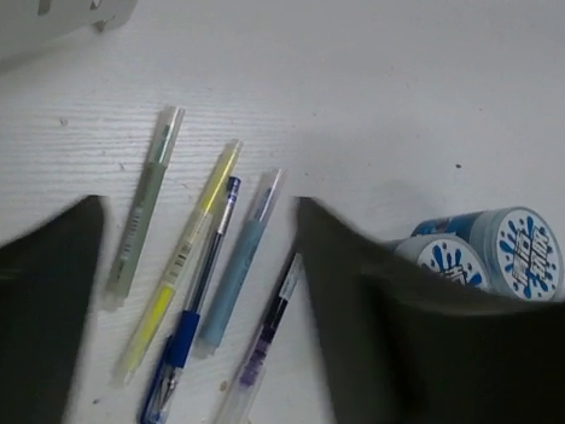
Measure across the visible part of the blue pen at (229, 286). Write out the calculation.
True span ≈ 12.2 cm
Edges: (203, 354), (276, 169)
Apparent span = √((276 − 203)² + (354 − 169)²) = 199 px
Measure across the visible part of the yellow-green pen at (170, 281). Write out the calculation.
True span ≈ 15.3 cm
Edges: (121, 382), (239, 141)
Apparent span = √((239 − 121)² + (382 − 141)²) = 268 px
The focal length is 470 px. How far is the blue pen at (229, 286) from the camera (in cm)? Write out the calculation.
Depth = focal length × true span / apparent span = 470 × 12.2 / 199 = 28.8 cm
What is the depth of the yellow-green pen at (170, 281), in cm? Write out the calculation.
Depth = focal length × true span / apparent span = 470 × 15.3 / 268 = 26.8 cm
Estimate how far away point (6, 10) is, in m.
0.20
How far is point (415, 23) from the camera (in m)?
0.41
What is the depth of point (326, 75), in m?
0.35
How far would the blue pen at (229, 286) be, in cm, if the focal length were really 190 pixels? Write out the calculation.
Depth = focal length × true span / apparent span = 190 × 12.2 / 199 = 11.6 cm
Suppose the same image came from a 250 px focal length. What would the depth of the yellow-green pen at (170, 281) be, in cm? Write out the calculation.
Depth = focal length × true span / apparent span = 250 × 15.3 / 268 = 14.3 cm
